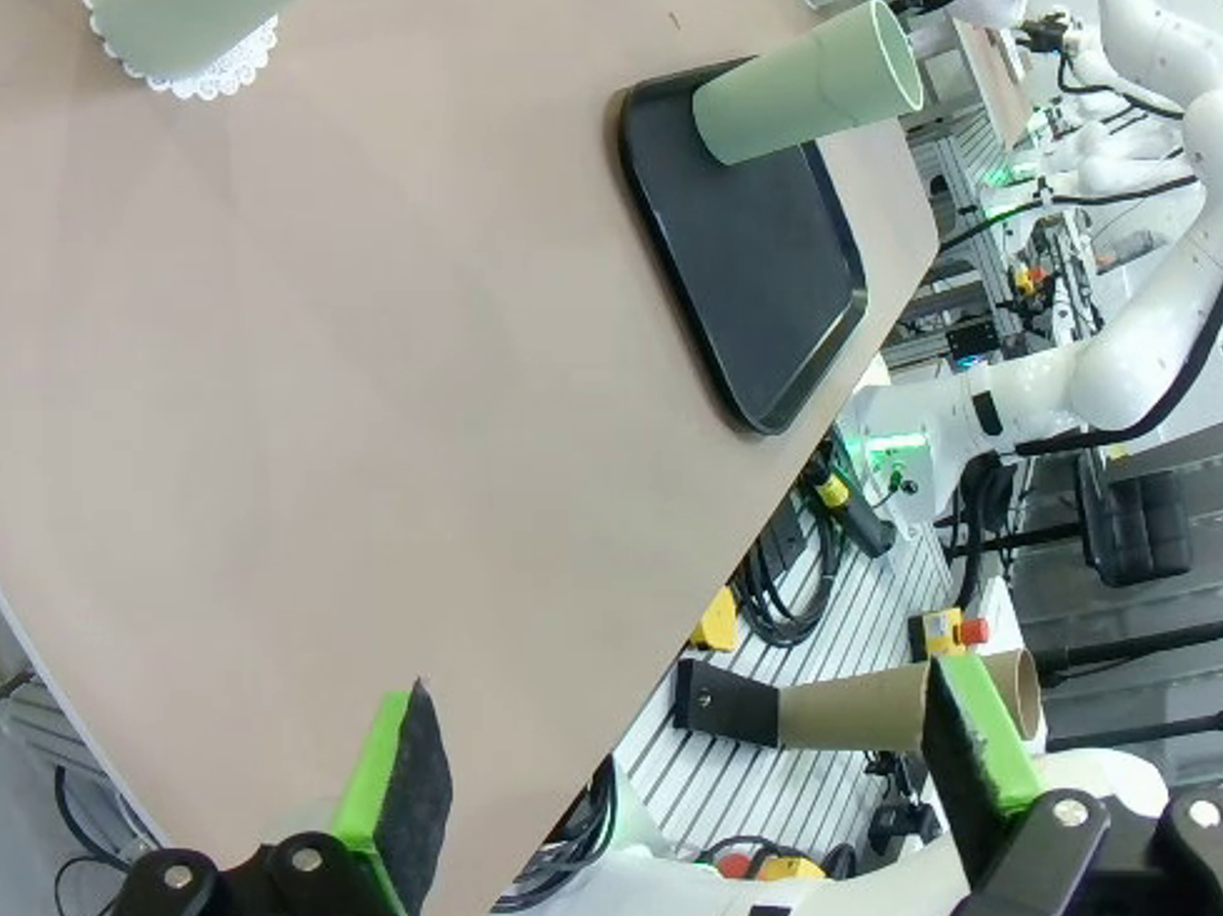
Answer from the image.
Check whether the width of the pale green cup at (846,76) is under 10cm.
Yes
